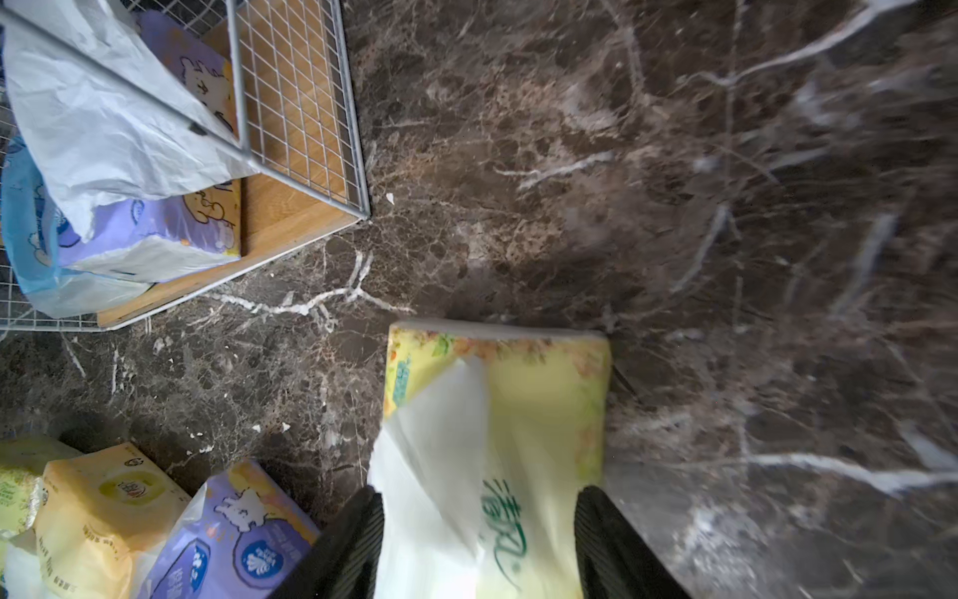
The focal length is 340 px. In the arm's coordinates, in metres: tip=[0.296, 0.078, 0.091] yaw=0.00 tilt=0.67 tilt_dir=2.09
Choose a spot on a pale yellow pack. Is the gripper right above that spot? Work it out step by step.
Pale yellow pack: pixel (111, 508)
Where the gripper would land: (497, 474)
Offset right in the image ≈ -0.284 m
Offset up in the image ≈ -0.064 m
Image right, in the arm's axes = (cos(yaw), sin(yaw)) = (cos(0.00), sin(0.00)) = (1.000, 0.000)
Image up, in the arm's axes = (-sin(yaw), cos(yaw)) = (0.000, 1.000)
Move = offset right * image right + offset up * image up = -0.284 * (1.000, 0.000) + (-0.064) * (0.000, 1.000) = (-0.284, -0.064) m
Target = tip + move = (0.296, 0.078) + (-0.284, -0.064) = (0.012, 0.014) m
Distance to move = sqrt((-0.284)^2 + (-0.064)^2) = 0.291 m
Lined up (within 0.02 m)? 0.291 >= 0.02, so no
